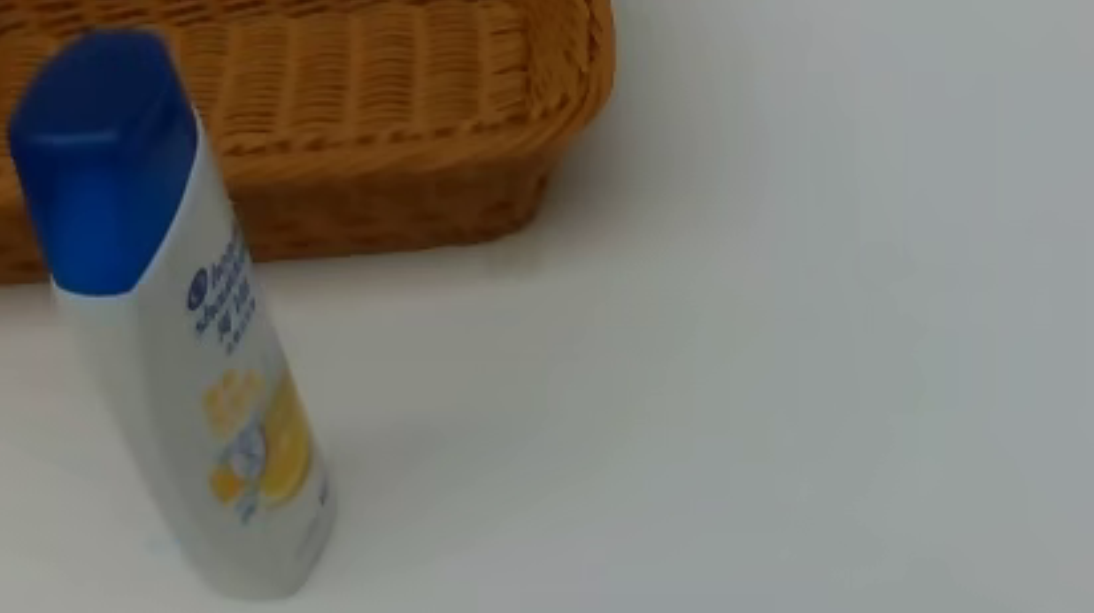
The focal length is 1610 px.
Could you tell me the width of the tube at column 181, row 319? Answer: roughly 1.8 inches
